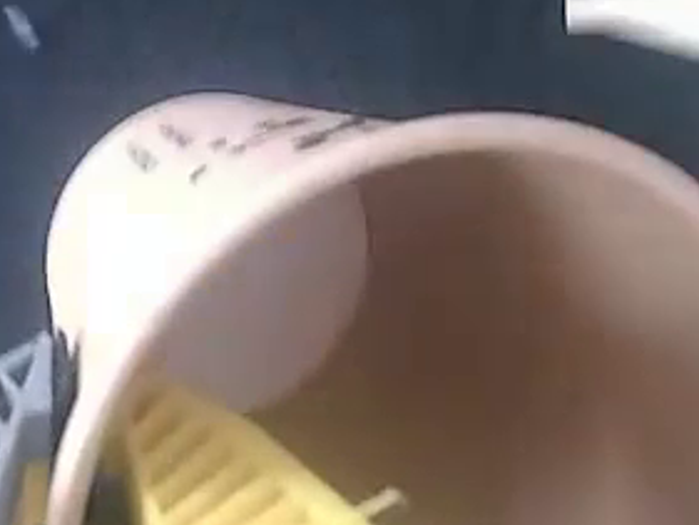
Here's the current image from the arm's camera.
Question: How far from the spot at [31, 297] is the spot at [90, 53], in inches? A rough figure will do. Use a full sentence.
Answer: The 3D distance between the spot at [90, 53] and the spot at [31, 297] comes to 3 inches.

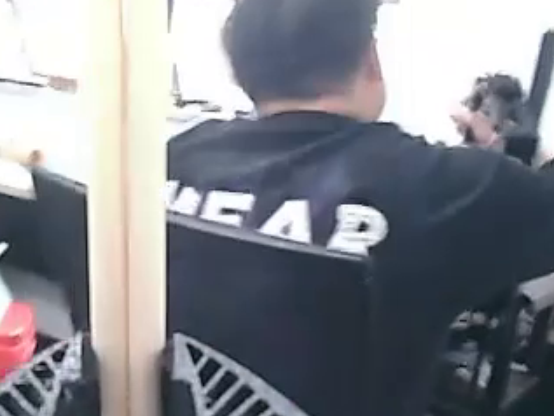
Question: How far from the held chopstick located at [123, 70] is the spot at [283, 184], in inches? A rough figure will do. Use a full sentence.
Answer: The 3D distance between the spot at [283, 184] and the held chopstick located at [123, 70] comes to 26 inches.

